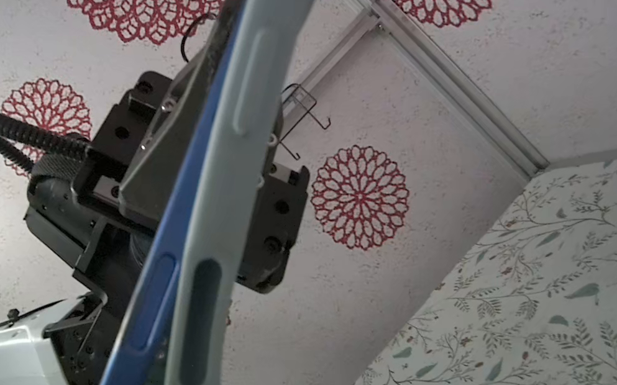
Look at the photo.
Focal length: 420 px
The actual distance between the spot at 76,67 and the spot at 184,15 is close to 0.210 m.
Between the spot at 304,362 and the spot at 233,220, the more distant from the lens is the spot at 304,362.
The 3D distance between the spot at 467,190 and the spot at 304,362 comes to 0.402 m.
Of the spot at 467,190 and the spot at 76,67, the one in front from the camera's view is the spot at 76,67.
